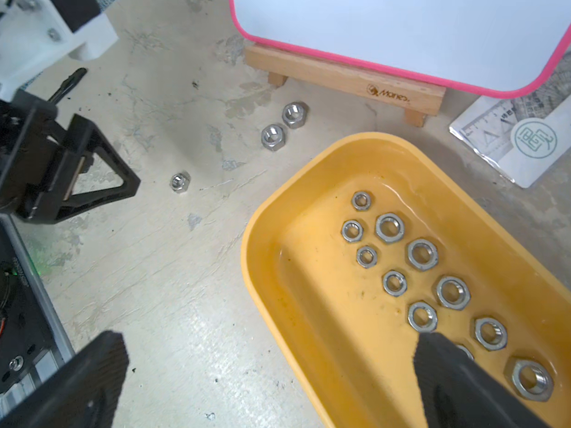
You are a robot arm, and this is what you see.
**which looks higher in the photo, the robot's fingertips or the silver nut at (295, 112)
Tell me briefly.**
In the photo, the silver nut at (295, 112) appears higher than the robot's fingertips.

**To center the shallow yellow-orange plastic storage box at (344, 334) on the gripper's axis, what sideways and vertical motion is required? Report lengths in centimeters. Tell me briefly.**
Move 6.3 centimeters right and 14.7 centimeters down.

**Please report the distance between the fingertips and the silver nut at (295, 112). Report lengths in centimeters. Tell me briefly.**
approx 28.9 centimeters

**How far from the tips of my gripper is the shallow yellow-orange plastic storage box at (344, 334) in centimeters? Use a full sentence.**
The fingertips are 20.1 centimeters from the shallow yellow-orange plastic storage box at (344, 334).

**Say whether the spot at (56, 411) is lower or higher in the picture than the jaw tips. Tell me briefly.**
The spot at (56, 411) is lower in the picture.

